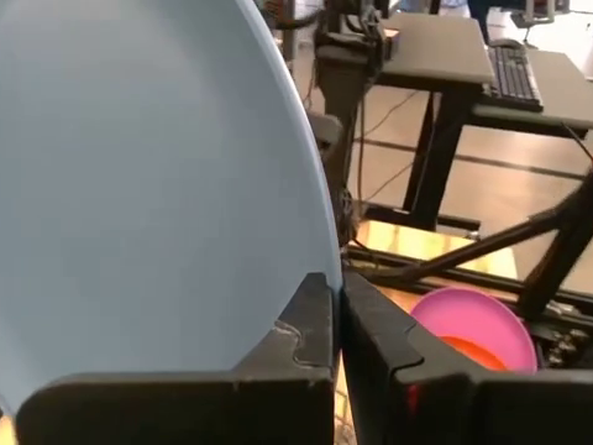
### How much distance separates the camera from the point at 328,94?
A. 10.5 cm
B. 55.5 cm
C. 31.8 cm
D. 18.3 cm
B

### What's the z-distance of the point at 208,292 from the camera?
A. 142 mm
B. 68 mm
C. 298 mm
A

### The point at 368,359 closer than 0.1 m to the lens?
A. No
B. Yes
B

